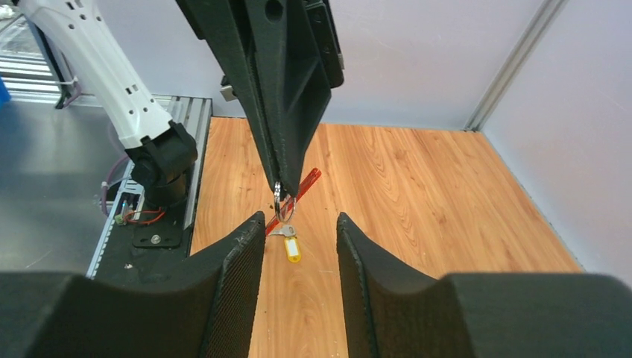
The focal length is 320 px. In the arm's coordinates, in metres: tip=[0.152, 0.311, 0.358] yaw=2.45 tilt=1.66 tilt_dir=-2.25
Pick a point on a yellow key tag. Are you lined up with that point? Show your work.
Yellow key tag: at (293, 251)
Where the gripper would land if lowered straight down: below the picture
Offset right in the picture ~ 0.042 m
Offset up in the picture ~ 0.197 m
Picture right, in the arm's axes = (cos(yaw), sin(yaw)) = (cos(2.45), sin(2.45)) = (-0.770, 0.638)
Picture up, in the arm's axes = (-sin(yaw), cos(yaw)) = (-0.638, -0.770)
Move = offset right * picture right + offset up * picture up = 0.042 * (-0.770, 0.638) + 0.197 * (-0.638, -0.770) = (-0.158, -0.125) m
Target = tip + move = (0.152, 0.311) + (-0.158, -0.125) = (-0.006, 0.186) m
Length of the move = sqrt((-0.158)**2 + (-0.125)**2) = 0.201 m
Lined up (within 0.02 m)? 0.201 >= 0.02, so no
